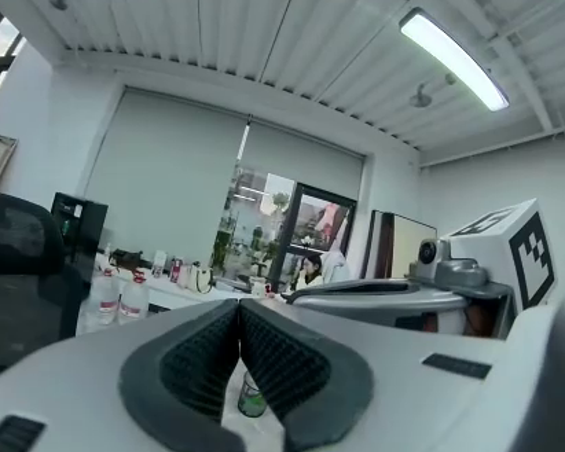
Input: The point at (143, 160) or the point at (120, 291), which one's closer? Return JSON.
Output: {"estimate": "point at (120, 291)"}
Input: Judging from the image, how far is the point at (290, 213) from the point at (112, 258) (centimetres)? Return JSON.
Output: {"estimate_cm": 240}
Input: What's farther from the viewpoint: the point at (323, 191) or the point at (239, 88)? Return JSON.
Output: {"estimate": "point at (323, 191)"}
